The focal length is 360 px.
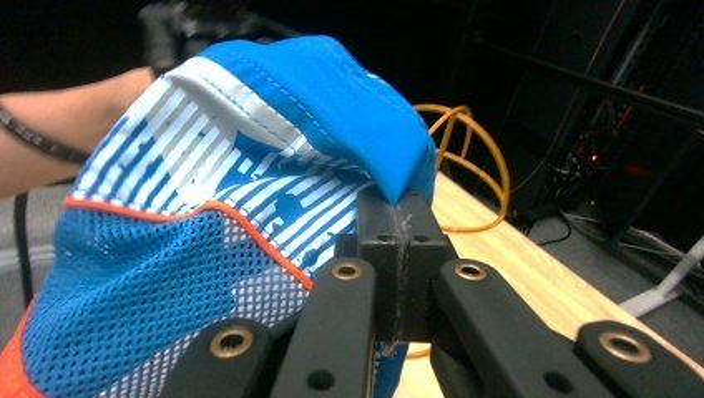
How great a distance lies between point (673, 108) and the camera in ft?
2.994

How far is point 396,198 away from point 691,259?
1835 mm

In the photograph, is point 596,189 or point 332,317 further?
point 596,189

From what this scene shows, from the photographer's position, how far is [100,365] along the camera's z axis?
0.269ft

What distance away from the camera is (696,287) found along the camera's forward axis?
1602 mm

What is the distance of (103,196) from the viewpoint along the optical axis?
0.092 meters

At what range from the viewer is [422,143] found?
131mm

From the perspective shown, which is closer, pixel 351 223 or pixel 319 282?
pixel 319 282

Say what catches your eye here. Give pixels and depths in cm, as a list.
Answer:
- cloth (249, 191): 10.2 cm

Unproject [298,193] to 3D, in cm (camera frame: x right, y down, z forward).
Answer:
(-1.6, -0.2, 11.1)

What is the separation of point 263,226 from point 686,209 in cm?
223.1

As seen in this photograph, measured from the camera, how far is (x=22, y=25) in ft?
2.693

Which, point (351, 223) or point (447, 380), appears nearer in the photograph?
point (447, 380)

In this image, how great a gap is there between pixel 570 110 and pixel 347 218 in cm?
154.7

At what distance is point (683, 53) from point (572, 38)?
2.244ft

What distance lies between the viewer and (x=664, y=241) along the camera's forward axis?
1.831m

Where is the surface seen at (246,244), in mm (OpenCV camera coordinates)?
(-28, 12, 97)

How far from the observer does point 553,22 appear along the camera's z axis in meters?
1.397
